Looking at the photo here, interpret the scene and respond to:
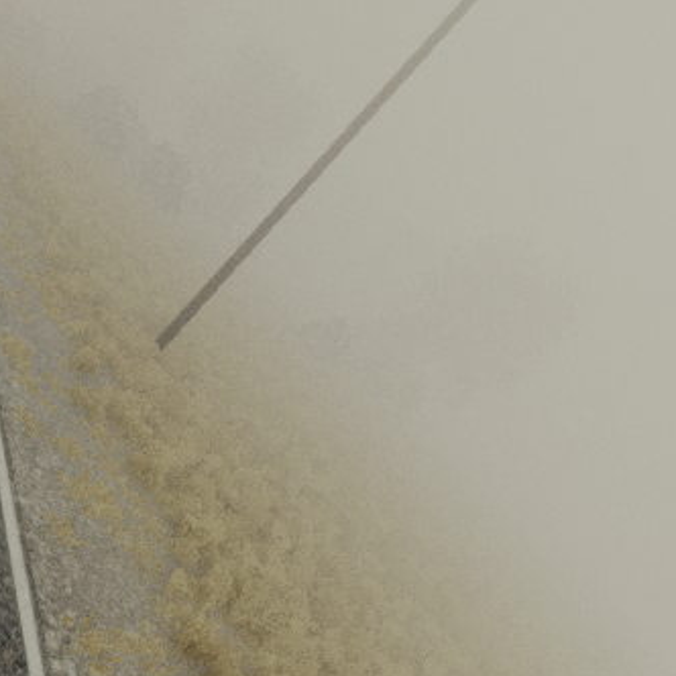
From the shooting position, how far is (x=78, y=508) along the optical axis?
7.74 metres

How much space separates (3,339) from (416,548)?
14.2 metres

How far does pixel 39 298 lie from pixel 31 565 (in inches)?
303

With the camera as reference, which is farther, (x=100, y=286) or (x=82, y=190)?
(x=82, y=190)

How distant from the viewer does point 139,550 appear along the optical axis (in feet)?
26.1

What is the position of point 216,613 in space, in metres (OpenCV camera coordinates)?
(-1.66, 3.79, 8.40)

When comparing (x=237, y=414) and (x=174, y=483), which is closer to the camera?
(x=174, y=483)

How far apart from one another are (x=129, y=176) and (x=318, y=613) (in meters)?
34.5

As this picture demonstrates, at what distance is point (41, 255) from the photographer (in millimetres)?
14836

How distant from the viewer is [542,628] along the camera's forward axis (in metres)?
25.5

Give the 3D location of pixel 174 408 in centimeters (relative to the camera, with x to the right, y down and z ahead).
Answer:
(-331, 142, 1260)

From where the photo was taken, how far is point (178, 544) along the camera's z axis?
338 inches

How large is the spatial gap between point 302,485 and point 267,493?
283 centimetres

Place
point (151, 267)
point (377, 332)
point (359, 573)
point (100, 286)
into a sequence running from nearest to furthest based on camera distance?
point (359, 573)
point (100, 286)
point (151, 267)
point (377, 332)

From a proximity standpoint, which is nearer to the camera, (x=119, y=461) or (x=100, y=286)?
(x=119, y=461)

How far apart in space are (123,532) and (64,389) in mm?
3130

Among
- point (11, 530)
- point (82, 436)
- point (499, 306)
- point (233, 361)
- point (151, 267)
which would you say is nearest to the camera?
point (11, 530)

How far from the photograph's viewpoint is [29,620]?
5381 millimetres
